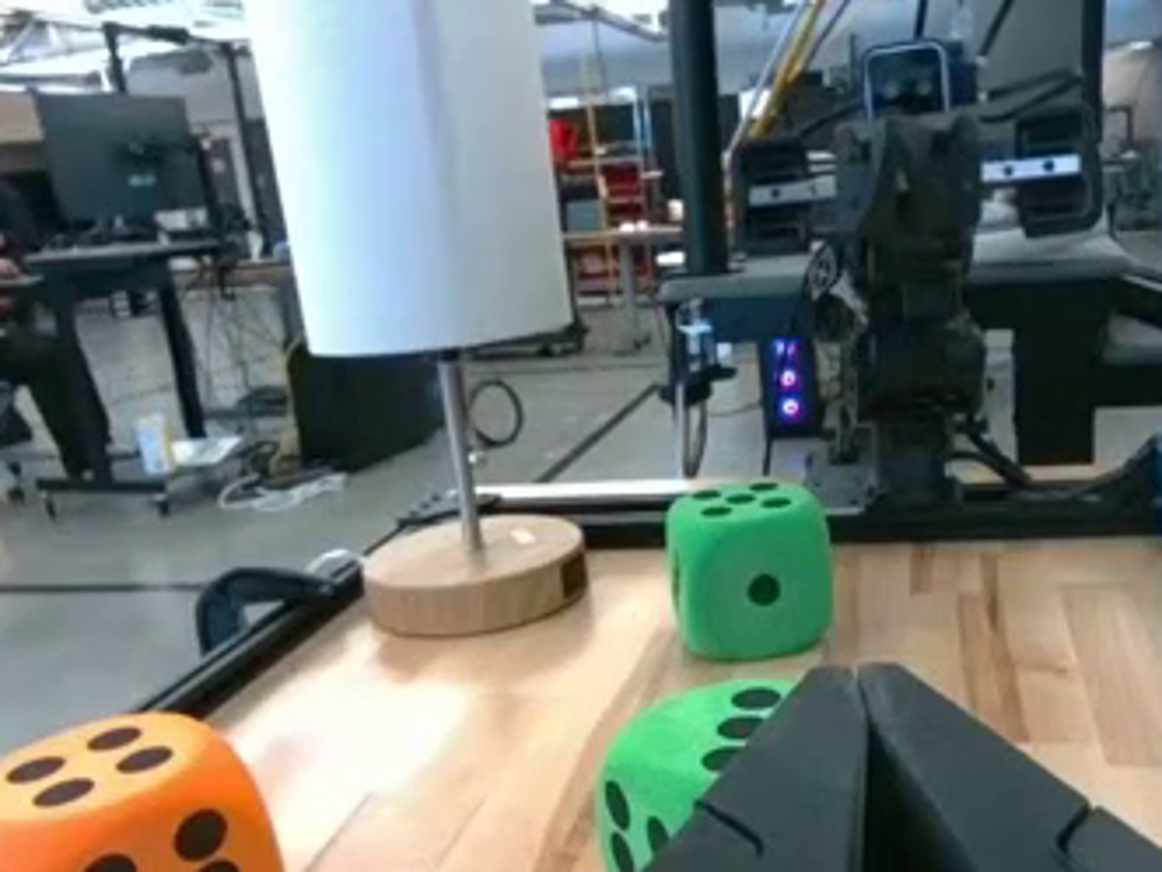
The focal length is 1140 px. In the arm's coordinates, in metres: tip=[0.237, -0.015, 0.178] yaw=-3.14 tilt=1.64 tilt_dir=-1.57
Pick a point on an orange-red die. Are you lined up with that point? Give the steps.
Orange-red die: pixel (110, 849)
Where the gripper would land if lowered straight down: below the picture
Error right in the picture ~ -0.219 m
Error up in the picture ~ 0.200 m
Picture right, in the arm's axes = (cos(yaw), sin(yaw)) = (cos(-3.14), sin(-3.14)) = (-1.000, -0.002)
Picture up, in the arm's axes = (-sin(yaw), cos(yaw)) = (0.002, -1.000)
Move = error right * picture right + error up * picture up = -0.219 * (-1.000, -0.002) + 0.200 * (0.002, -1.000) = (0.219, -0.200) m
Target = tip + move = (0.237, -0.015) + (0.219, -0.200) = (0.456, -0.215) m
Length of the move = sqrt(0.219**2 + (-0.200)**2) = 0.297 m
Lined up (within 0.02 m)? 0.297 >= 0.02, so no
